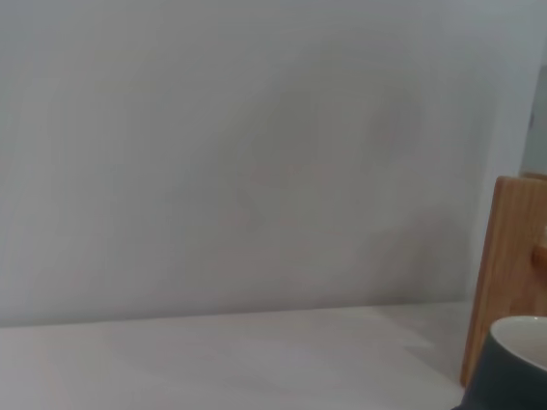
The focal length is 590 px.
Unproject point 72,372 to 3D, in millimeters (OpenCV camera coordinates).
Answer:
(-117, 98, 345)

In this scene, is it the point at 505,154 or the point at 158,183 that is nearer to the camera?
the point at 158,183

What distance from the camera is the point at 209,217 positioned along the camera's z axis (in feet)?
1.509

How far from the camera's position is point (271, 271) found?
497 mm

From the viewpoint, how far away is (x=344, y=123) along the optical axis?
0.498m

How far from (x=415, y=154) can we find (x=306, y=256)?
0.139 m

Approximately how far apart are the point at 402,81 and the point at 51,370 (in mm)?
359

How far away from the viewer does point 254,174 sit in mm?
469

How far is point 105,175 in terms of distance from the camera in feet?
1.368

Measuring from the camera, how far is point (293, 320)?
47.7 centimetres

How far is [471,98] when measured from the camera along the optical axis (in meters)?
0.555

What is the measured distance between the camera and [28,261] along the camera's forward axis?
0.407 metres

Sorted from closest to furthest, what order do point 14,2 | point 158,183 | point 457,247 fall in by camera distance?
1. point 14,2
2. point 158,183
3. point 457,247

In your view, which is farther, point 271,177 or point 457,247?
point 457,247

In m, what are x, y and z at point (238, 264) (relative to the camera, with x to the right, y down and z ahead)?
(-0.029, 0.049, 0.481)

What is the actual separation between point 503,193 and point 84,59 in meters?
0.283

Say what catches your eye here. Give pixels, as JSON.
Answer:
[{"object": "cup", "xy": [530, 389]}]

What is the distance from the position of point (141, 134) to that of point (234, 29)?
4.09 inches
